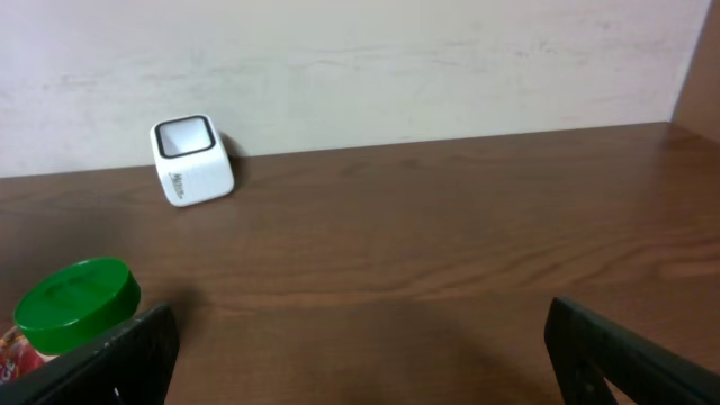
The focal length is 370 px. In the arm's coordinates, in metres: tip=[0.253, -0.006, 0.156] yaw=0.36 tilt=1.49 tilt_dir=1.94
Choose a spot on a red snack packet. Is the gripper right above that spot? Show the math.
Red snack packet: pixel (20, 359)
Going straight down, the gripper lands: below the image
Error right in the image ≈ -0.265 m
Error up in the image ≈ 0.110 m
Image right, in the arm's axes = (cos(yaw), sin(yaw)) = (cos(0.36), sin(0.36)) = (0.936, 0.352)
Image up, in the arm's axes = (-sin(yaw), cos(yaw)) = (-0.352, 0.936)
Move = error right * image right + error up * image up = -0.265 * (0.936, 0.352) + 0.110 * (-0.352, 0.936) = (-0.287, 0.010) m
New position = tip + move = (0.253, -0.006) + (-0.287, 0.010) = (-0.034, 0.004) m
Distance to move = sqrt((-0.287)^2 + 0.010^2) = 0.287 m
Lined up (within 0.02 m)? 0.287 >= 0.02, so no
